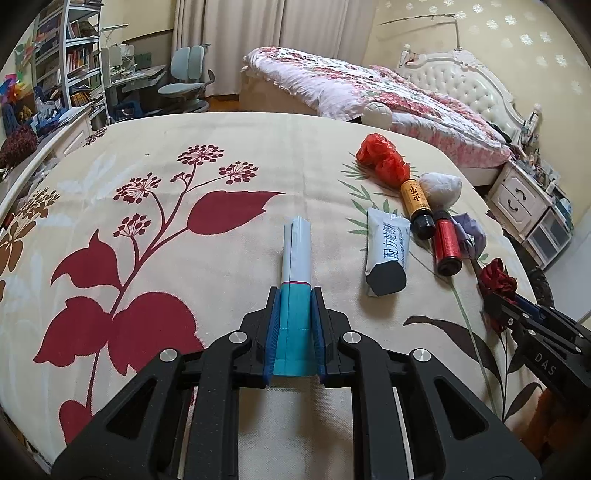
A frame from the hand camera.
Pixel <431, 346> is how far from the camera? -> 12.6 centimeters or so.
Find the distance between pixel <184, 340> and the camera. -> Close to 11.2 centimeters.
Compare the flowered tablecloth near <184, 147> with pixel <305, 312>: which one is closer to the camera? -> Pixel <305, 312>, it seems.
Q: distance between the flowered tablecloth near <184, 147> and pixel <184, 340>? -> Looks like 24.3 centimeters.
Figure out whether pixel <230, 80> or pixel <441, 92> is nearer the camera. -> It looks like pixel <441, 92> is nearer.
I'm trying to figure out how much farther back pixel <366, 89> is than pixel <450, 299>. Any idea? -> My estimate is 52.2 centimeters.
